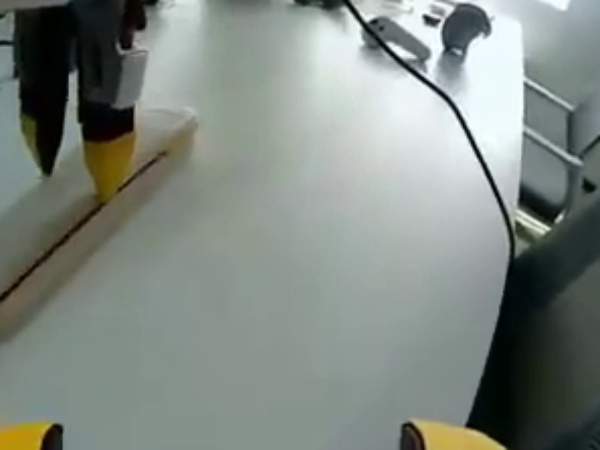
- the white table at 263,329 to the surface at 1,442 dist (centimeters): 16.7
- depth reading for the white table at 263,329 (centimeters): 23.4
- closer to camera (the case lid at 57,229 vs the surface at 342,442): surface at 342,442
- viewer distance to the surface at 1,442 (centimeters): 7.5
